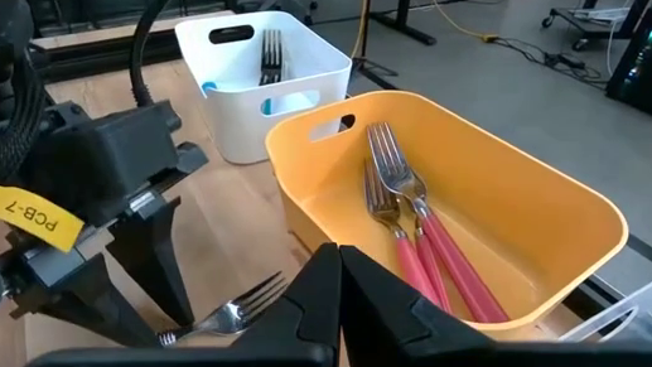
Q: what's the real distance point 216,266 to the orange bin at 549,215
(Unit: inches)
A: approximately 9.1 in
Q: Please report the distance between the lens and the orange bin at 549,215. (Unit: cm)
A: approximately 27.5 cm
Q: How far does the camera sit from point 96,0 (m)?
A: approximately 3.187 m
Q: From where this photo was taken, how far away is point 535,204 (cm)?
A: approximately 28.1 cm
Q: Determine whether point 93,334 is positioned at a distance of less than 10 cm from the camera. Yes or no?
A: no
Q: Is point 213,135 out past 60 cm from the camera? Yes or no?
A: no
